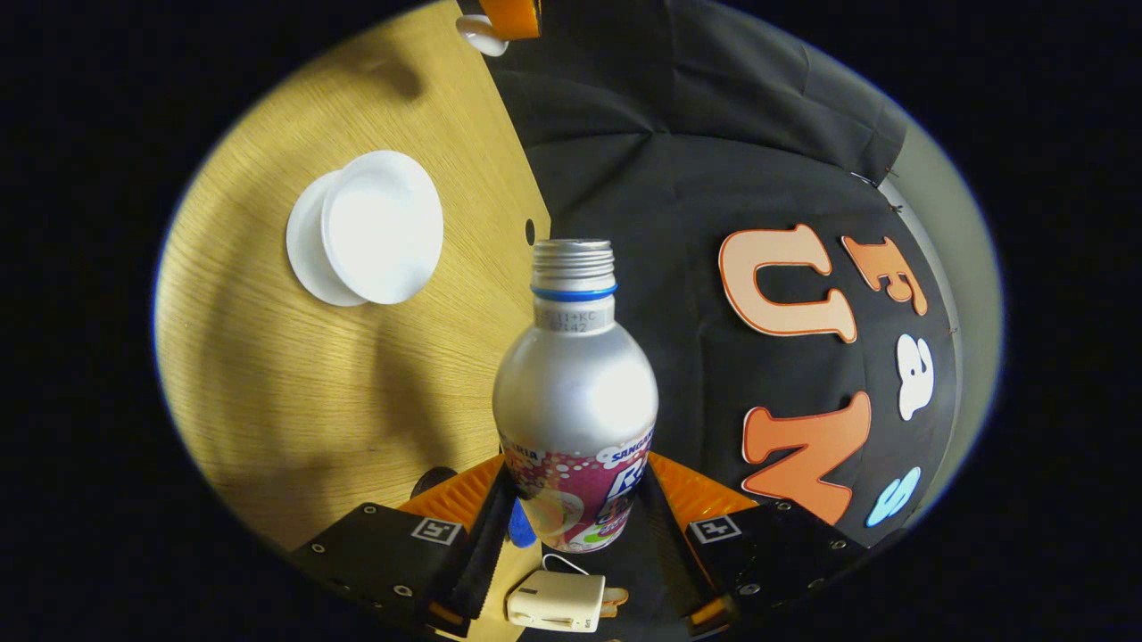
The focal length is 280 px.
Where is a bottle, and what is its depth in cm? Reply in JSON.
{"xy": [576, 386], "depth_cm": 8.1}
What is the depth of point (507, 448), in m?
0.096
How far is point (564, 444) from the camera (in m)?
0.081
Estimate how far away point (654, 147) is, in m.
0.491
